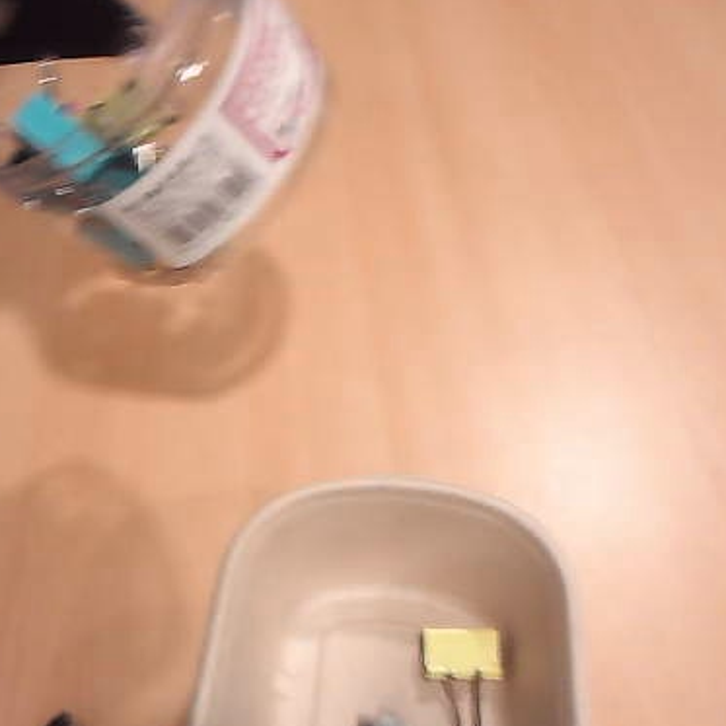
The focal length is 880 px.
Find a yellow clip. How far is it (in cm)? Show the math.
Pixel: (456, 651)
Edge pixels: (423, 653), (501, 653)
Span in pixels = 501 - 423 = 78 px
True span ≈ 2.7 cm
Depth = focal length * true span / span in pixels = 880 * 2.7 / 78 = 30.5 cm
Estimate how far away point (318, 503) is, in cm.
30.1
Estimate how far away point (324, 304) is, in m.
0.442
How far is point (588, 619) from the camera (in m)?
0.326
